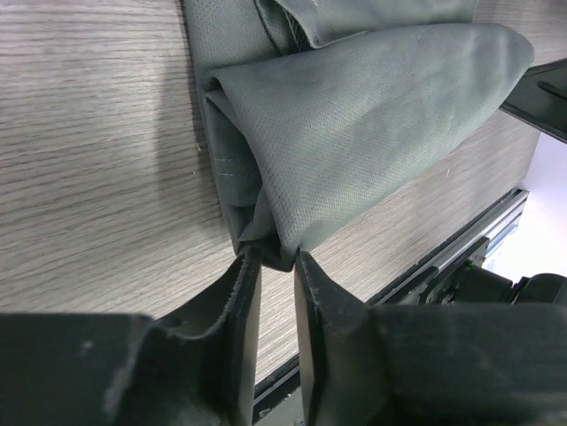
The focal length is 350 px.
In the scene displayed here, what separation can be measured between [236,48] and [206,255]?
95 mm

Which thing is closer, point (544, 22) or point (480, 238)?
point (544, 22)

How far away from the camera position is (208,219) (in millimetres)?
166

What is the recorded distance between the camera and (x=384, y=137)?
15.9cm

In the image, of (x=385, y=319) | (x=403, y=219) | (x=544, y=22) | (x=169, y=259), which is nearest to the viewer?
(x=385, y=319)

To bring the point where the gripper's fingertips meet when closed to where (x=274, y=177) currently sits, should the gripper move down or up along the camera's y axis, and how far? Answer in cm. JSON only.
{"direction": "up", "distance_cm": 3.2}

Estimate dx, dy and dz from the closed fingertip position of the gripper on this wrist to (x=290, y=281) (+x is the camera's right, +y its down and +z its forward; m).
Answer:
(0.007, 0.025, 0.079)

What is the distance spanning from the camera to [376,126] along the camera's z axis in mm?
156

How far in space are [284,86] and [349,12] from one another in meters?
0.071

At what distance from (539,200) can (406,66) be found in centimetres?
63.7

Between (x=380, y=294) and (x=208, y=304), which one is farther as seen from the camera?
(x=380, y=294)

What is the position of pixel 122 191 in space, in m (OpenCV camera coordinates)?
(-0.062, -0.009, 0.133)

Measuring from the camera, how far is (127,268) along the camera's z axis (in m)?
0.145

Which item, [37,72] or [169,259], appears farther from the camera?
[169,259]

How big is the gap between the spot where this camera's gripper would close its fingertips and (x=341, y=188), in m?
0.040

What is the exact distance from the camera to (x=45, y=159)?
0.112 meters

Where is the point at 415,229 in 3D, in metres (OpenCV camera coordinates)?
(0.131, 0.014, 0.346)

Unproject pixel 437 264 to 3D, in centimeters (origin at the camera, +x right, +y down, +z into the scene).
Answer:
(18.6, 6.0, 42.1)

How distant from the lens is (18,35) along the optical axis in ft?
0.319

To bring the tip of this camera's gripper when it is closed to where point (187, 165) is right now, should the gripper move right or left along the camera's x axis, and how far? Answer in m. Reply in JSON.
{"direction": "left", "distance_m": 0.038}

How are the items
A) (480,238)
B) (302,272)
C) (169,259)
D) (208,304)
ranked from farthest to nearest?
(480,238) > (169,259) > (302,272) > (208,304)

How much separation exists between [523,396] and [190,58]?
0.460ft

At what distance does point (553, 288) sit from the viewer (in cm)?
40.2

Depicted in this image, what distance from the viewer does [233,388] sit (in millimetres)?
62

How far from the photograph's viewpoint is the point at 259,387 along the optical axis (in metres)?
0.248

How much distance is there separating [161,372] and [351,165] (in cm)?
12.5

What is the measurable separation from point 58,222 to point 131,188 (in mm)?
28
